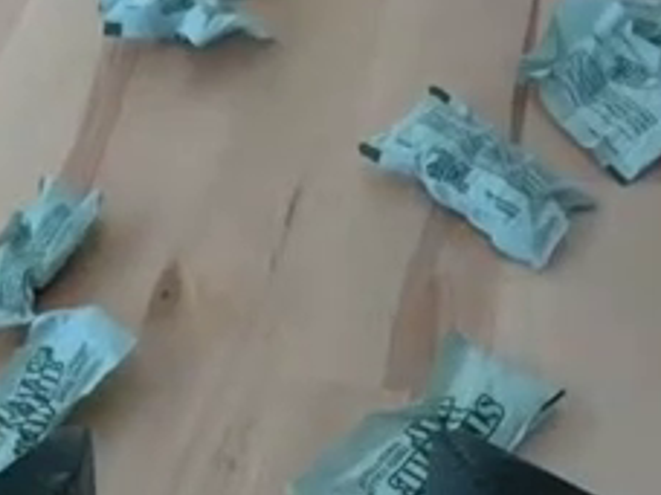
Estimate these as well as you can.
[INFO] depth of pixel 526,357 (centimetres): 21.9
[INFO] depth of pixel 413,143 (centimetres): 24.8
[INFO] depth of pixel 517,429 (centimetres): 20.4
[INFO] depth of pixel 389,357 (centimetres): 22.5
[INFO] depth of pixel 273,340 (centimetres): 23.2
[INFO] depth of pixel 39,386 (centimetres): 22.4
